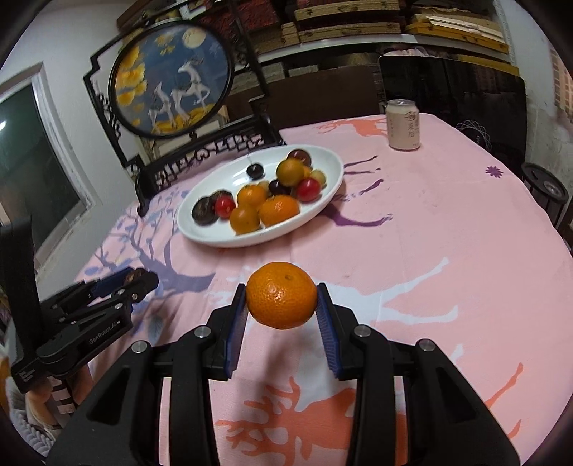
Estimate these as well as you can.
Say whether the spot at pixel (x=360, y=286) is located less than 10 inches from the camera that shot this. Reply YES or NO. YES
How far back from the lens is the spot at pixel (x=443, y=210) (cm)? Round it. Looks like 21 centimeters.
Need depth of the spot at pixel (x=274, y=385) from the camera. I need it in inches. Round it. Its depth is about 5 inches.
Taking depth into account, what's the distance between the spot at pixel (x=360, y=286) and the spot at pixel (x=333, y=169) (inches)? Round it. They're about 7 inches apart.
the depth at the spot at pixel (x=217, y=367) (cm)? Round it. It's 6 centimeters away.
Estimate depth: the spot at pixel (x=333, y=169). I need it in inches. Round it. The depth is 12 inches.
